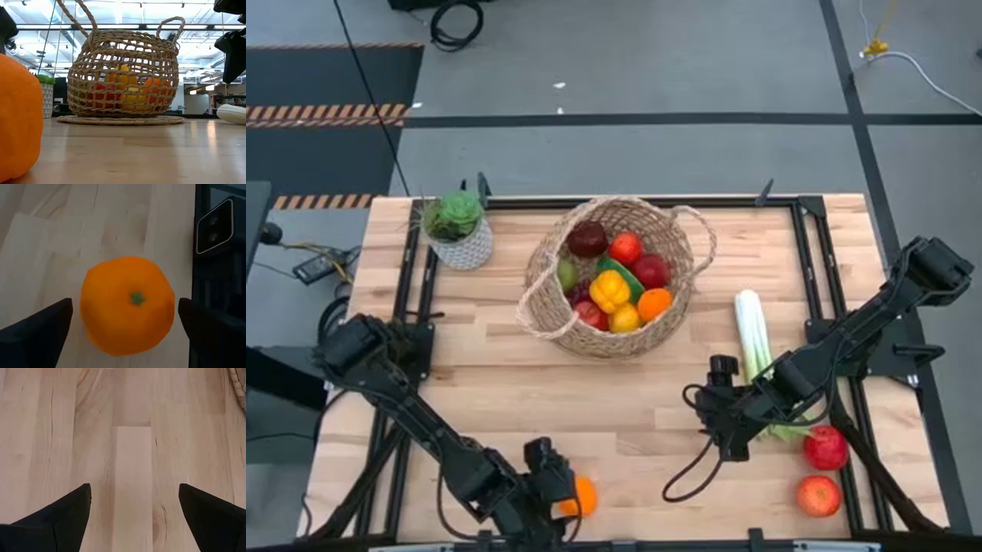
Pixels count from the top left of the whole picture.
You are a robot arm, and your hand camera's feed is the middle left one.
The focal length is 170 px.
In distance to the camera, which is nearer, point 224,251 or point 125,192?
point 224,251

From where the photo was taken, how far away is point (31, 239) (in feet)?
0.534

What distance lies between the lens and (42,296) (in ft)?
0.495

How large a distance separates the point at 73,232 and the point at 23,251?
0.177 ft

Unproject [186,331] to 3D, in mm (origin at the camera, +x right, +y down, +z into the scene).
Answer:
(37, 33, 100)

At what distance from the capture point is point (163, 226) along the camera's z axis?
0.203 metres

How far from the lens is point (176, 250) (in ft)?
0.648

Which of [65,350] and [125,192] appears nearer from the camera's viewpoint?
[65,350]

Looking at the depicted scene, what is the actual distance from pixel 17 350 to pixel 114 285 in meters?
0.067

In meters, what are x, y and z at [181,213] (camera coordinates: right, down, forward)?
(0.073, -0.078, 0.214)

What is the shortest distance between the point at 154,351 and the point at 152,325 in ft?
0.212

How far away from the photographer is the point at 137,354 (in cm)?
15.7

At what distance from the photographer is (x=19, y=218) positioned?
0.165 meters

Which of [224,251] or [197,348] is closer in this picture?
[197,348]

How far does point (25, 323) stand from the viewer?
6.6cm

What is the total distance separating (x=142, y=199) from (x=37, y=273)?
0.149 metres

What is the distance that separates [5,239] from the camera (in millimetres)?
156
